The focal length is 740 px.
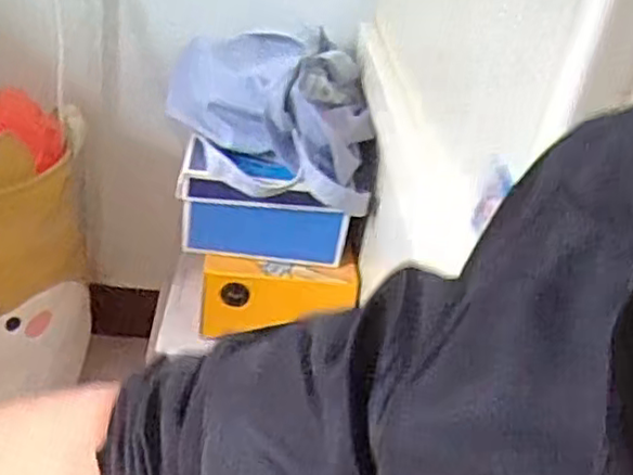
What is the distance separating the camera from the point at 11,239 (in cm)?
80.8

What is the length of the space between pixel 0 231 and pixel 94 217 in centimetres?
32.5

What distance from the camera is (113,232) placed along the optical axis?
1137mm

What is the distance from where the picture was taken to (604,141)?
0.666 feet

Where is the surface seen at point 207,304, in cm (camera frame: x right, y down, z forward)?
(-12.4, 7.6, 83.5)

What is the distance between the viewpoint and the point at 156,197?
1108 millimetres

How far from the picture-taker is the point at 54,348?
0.87 metres

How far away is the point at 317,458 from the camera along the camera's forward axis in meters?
0.24

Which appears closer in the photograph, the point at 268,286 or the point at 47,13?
the point at 268,286

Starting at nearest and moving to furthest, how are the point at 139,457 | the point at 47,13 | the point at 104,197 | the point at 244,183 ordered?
the point at 139,457 → the point at 244,183 → the point at 47,13 → the point at 104,197

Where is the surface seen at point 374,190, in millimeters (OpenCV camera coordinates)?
(61, -50, 787)

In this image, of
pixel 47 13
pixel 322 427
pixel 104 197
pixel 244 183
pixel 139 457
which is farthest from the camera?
pixel 104 197

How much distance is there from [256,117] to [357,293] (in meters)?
0.23

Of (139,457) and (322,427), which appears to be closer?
(322,427)

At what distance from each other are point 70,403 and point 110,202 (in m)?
0.80

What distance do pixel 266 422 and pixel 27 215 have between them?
64.6cm

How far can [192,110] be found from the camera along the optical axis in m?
0.84

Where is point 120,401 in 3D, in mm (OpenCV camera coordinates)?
(-85, 71, 317)

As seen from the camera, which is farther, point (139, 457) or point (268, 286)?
point (268, 286)

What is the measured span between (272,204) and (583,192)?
2.053 ft

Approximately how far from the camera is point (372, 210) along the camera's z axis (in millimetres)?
792

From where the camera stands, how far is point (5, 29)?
40.11 inches

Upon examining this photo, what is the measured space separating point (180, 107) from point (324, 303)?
0.910 ft
